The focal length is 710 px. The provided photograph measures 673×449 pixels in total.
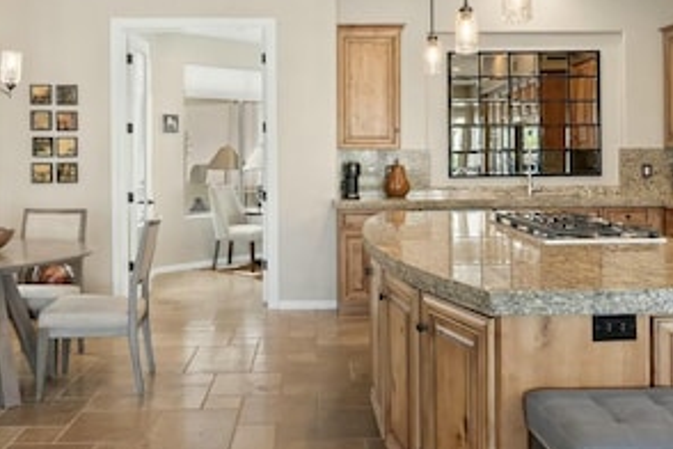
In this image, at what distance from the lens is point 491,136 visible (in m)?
6.39

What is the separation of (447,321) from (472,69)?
453cm

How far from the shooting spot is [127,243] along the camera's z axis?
19.4ft

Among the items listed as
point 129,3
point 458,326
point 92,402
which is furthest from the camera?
point 129,3

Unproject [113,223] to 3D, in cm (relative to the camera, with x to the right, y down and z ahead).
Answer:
(-181, -3, 579)

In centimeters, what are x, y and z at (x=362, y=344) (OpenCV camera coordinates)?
(17, 76, 477)

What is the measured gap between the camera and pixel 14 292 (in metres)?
3.88

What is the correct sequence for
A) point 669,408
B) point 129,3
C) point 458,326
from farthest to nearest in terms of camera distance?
point 129,3 > point 458,326 > point 669,408

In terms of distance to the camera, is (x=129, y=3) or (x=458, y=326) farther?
(x=129, y=3)

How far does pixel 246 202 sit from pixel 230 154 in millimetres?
679

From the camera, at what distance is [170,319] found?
18.2 ft

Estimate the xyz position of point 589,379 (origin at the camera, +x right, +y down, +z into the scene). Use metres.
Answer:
(0.70, 0.42, 2.03)

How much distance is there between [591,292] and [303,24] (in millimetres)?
4235

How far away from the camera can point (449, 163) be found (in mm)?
6303

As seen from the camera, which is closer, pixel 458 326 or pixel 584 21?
pixel 458 326

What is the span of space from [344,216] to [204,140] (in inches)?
129

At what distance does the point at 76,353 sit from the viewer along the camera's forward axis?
465 cm

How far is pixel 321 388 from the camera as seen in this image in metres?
3.93

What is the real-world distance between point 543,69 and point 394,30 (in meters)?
1.48

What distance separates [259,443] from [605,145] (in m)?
4.49

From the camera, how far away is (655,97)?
20.4ft

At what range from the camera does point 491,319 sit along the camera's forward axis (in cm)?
203

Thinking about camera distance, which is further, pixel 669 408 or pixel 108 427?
pixel 108 427
